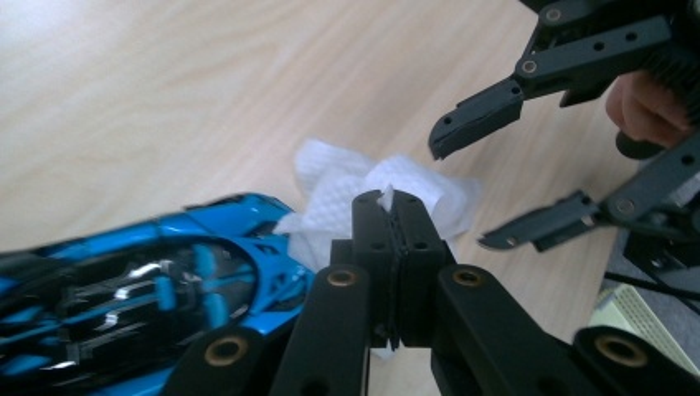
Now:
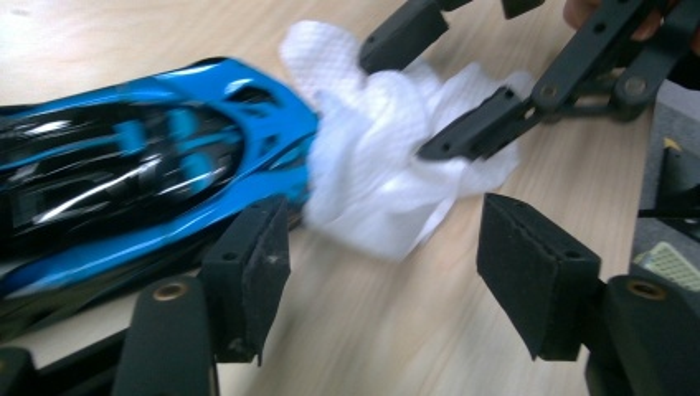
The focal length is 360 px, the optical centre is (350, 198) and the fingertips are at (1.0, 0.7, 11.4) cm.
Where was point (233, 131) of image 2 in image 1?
[248, 269]
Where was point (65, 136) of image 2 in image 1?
[108, 279]
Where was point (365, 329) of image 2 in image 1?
out of view
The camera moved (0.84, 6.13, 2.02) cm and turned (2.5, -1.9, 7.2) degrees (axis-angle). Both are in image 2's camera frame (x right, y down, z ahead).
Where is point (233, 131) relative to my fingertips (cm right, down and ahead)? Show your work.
In image 1: (248, 269)
Lens distortion: small
Without the rotation = (248, 269) rotated by (-2.5, 1.9, -7.2) degrees = (270, 296)
Shift in y = 296 - 131 = 165 px
Pixels from centre = 296 - 198 = 98 px
Depth = (focal length * move down - pixels from centre * move ahead) / shift = (360 * 6.13 - 98 * 2.02) / 165 = (2206.8 - 197.96) / 165 = 2008.84 / 165 = 12.2 cm
Right of the camera = (x - centre x) * depth / focal length = (233 - 350) * 12.2 / 360 = -4.0 cm
Down from the camera = (y - centre y) * depth / focal length = (131 - 198) * 12.2 / 360 = -2.3 cm
From the fingertips = (right, down, depth) - fingertips = (-4.0, -2.3, 12.2) - (1.0, 0.7, 11.4) = (-5.0, -3.0, 0.8) cm
Between the fingers? no
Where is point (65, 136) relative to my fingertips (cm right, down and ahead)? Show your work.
In image 1: (108, 279)
Lens distortion: small
Without the rotation = (108, 279) rotated by (-2.5, 1.9, -7.2) degrees = (135, 323)
Shift in y = 323 - 136 = 187 px
Pixels from centre = 323 - 198 = 125 px
Depth = (focal length * move down - pixels from centre * move ahead) / shift = (360 * 6.13 - 125 * 2.02) / 187 = (2206.8 - 252.5) / 187 = 1954.3 / 187 = 10.5 cm
Right of the camera = (x - centre x) * depth / focal length = (65 - 350) * 10.5 / 360 = -8.3 cm
Down from the camera = (y - centre y) * depth / focal length = (136 - 198) * 10.5 / 360 = -1.8 cm
From the fingertips = (right, down, depth) - fingertips = (-8.3, -1.8, 10.5) - (1.0, 0.7, 11.4) = (-9.3, -2.5, -0.9) cm
Between the fingers? no
